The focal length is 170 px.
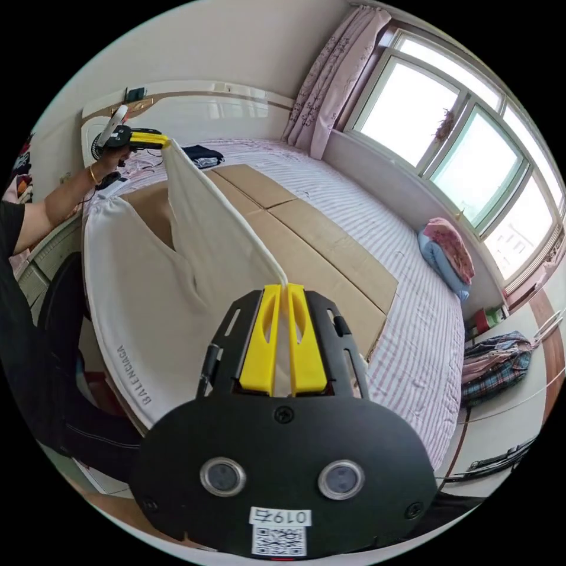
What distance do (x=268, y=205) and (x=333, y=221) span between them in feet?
2.04

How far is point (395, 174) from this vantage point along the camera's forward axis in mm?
2049

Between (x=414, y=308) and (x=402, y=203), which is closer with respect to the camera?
(x=414, y=308)

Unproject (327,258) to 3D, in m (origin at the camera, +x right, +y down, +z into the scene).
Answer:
(0.316, -0.174, 1.149)

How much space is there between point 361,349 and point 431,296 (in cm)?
136.6

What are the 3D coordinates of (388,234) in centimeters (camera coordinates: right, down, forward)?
(127.4, -59.5, 175.2)

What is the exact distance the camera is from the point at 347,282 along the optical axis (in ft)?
3.56

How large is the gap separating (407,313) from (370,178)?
240.3cm

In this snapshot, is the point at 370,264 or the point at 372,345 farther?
the point at 370,264

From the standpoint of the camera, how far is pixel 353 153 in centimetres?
223.1

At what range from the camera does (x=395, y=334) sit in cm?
100.3

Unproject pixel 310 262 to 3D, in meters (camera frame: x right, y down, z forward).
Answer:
(0.181, -0.134, 1.084)

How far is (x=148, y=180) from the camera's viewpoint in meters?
1.10

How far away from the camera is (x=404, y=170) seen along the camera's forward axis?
6.319ft

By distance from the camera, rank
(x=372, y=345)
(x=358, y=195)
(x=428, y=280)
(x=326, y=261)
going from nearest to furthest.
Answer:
(x=372, y=345) → (x=326, y=261) → (x=428, y=280) → (x=358, y=195)

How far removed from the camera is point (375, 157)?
81.94 inches

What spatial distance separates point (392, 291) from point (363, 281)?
0.32 m

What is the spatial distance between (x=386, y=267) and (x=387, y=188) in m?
1.88

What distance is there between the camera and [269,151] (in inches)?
82.60

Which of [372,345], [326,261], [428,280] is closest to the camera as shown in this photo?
[372,345]

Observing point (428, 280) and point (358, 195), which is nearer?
point (428, 280)

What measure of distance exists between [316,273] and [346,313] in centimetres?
30.6

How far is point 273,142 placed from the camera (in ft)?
7.81
